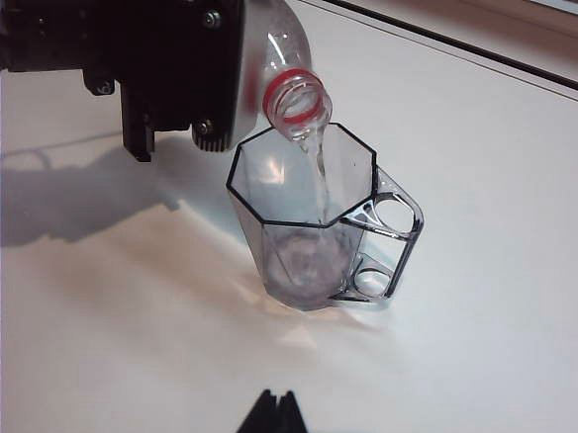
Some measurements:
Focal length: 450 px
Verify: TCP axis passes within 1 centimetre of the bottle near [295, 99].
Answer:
nope
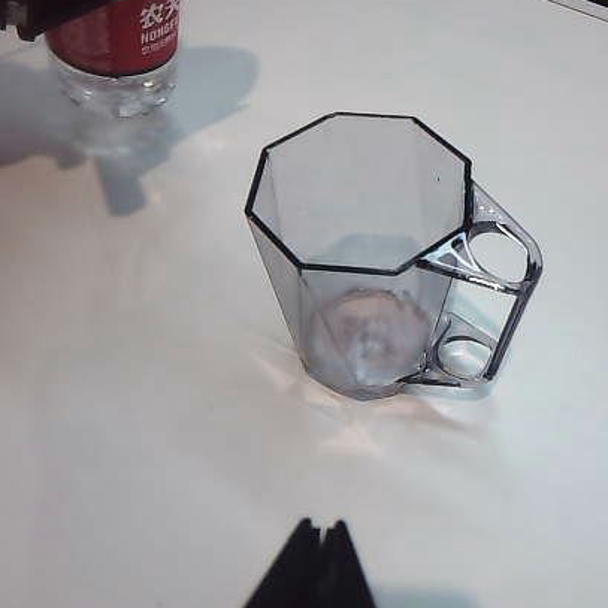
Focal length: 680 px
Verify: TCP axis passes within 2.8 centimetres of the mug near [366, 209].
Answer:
nope
